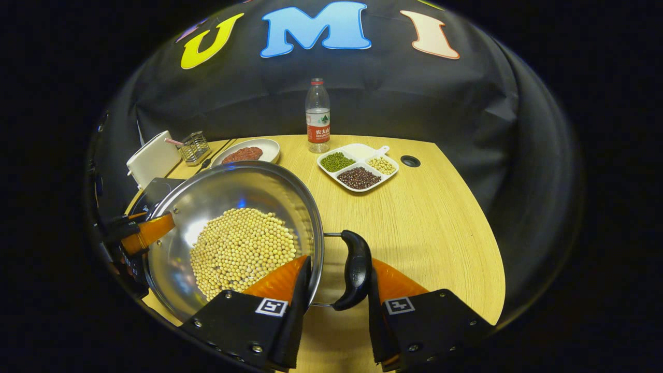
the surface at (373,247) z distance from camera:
230 mm
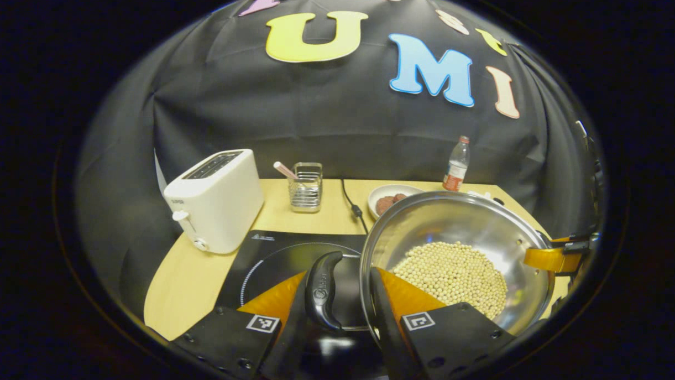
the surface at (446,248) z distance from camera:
218 mm
